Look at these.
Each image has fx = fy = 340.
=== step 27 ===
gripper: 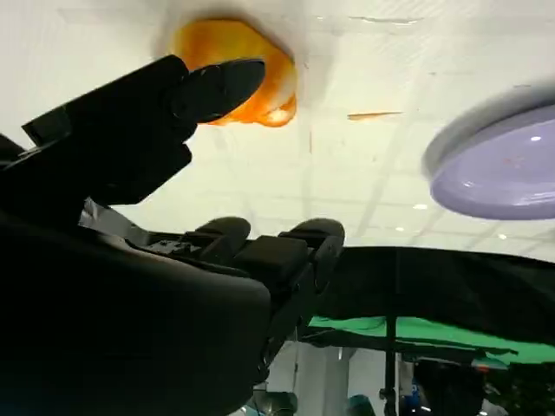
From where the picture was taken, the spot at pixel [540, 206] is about 36.2 centimeters away.
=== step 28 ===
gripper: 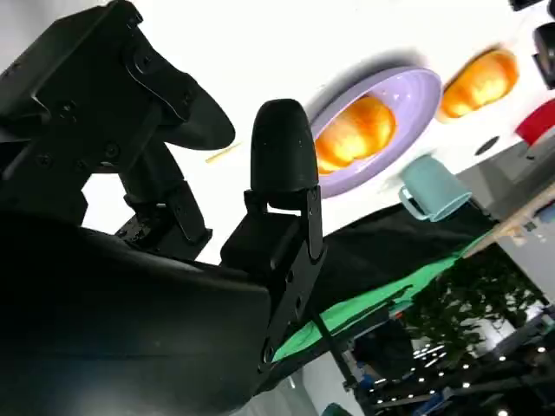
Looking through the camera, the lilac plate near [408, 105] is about 39.8 centimeters away.
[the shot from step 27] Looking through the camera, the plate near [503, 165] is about 32.4 centimeters away.
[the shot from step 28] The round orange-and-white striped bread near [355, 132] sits 33.1 centimeters from the camera.
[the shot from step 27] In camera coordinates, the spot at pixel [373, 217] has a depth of 48.9 centimeters.
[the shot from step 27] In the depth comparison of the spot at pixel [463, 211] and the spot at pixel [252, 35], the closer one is the spot at pixel [252, 35].
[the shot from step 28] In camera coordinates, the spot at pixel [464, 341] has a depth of 415.5 centimeters.
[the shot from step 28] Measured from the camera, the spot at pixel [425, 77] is 34.5 centimeters away.
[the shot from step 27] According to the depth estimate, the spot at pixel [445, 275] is 89.9 centimeters from the camera.
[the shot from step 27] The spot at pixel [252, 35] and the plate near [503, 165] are 26.8 centimeters apart.
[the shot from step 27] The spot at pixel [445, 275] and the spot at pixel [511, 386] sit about 362.3 centimeters from each other.
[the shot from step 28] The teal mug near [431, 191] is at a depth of 54.9 centimeters.
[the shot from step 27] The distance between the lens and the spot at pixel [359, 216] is 48.7 centimeters.
